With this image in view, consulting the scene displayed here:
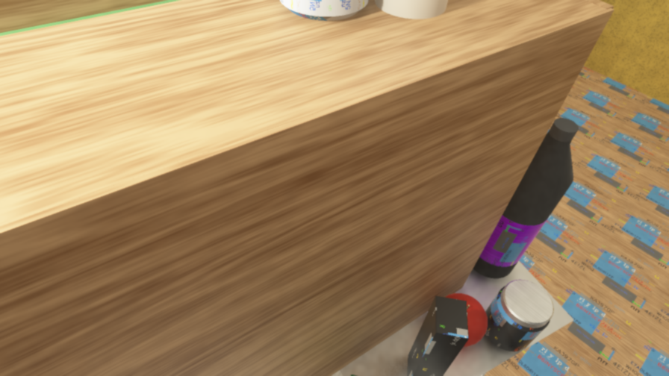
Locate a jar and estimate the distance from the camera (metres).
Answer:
[518,315], 0.566 metres

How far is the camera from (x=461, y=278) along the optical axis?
657 millimetres

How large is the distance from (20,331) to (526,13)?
40.9 cm

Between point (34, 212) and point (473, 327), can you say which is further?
point (473, 327)

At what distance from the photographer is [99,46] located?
0.893ft

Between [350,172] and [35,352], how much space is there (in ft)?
0.699

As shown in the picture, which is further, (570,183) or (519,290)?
(519,290)

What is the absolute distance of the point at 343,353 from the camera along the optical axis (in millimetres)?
559

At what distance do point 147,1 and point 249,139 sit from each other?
0.958ft

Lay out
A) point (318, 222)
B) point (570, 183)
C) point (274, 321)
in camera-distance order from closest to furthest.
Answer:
point (318, 222) → point (274, 321) → point (570, 183)

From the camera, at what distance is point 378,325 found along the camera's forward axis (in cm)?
56.5

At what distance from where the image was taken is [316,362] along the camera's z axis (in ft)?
1.690

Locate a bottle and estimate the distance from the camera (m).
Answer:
(531, 202), 0.569 m

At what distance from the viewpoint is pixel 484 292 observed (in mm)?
698

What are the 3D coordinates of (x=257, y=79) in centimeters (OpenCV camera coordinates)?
(-4.9, -6.8, 25.2)

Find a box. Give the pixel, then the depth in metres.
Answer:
(439, 338), 0.454 metres

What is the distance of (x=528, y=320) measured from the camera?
0.561 meters

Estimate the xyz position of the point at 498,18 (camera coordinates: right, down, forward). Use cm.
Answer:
(13.3, -13.8, 32.6)

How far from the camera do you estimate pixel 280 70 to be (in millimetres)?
260

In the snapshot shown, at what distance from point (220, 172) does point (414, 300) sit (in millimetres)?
444
